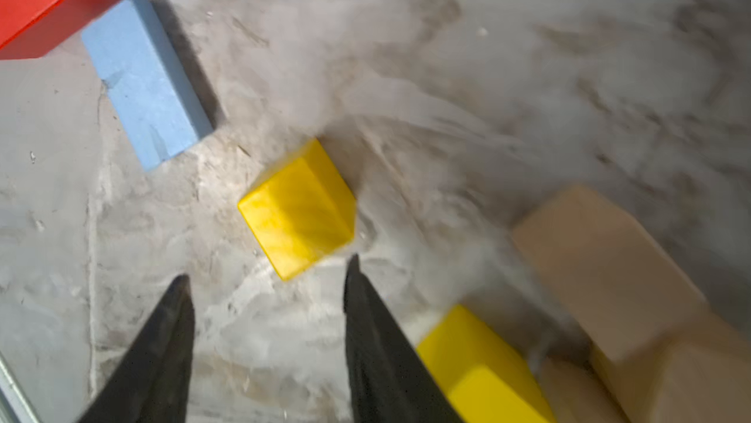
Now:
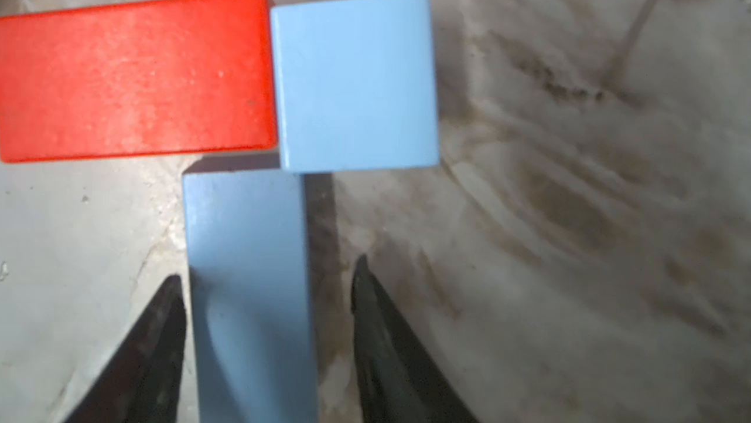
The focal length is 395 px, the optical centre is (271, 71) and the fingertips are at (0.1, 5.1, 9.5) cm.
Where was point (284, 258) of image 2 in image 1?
[141, 47]
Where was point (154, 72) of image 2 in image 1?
out of view
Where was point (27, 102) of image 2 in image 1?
out of view
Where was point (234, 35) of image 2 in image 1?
out of view
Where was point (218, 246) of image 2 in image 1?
[111, 62]
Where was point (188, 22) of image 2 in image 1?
out of view
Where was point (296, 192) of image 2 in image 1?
[133, 8]
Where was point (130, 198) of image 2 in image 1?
[77, 77]
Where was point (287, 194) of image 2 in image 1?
[129, 12]
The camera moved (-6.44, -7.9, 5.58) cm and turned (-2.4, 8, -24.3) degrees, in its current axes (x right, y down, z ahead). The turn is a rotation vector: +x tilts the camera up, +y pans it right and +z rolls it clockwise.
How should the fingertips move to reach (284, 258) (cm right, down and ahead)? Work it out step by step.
In image 1: (141, 47)
Lens distortion: small
Without the rotation = (141, 47) rotated by (2.4, -8, 24.3) degrees = (104, -38)
Shift in y = -38 − 258 = -296 px
Pixels from centre = -38 − 71 = -109 px
Depth = (focal length × move down − pixels from centre × move ahead) / shift = (395 × (-7.9) − (-109) × 5.58) / (-296) = (-3120.5 − (-608.22)) / (-296) = -2512.28 / (-296) = 8.5 cm
Right of the camera ≈ 0.3 cm
Down from the camera ≈ 3.8 cm
From the fingertips = (right, down, depth) − fingertips = (0.3, 3.8, 8.5) − (0.1, 5.1, 9.5) = (0.2, -1.3, -1.0) cm
Would closing now pinch that exact spot? maybe
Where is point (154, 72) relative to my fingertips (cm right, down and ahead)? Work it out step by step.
In image 1: out of view, so can't triangulate
Estimated depth ≈ 7.8 cm
Right of the camera = (x − centre x) × depth / focal length = (154 − 271) × 7.8 / 395 = -2.3 cm
Down from the camera = (y − centre y) × depth / focal length = (72 − 71) × 7.8 / 395 = 0.0 cm
From the fingertips = (right, down, depth) − fingertips = (-2.3, 0.0, 7.8) − (0.1, 5.1, 9.5) = (-2.4, -5.1, -1.7) cm
Would closing now pinch that exact spot? no
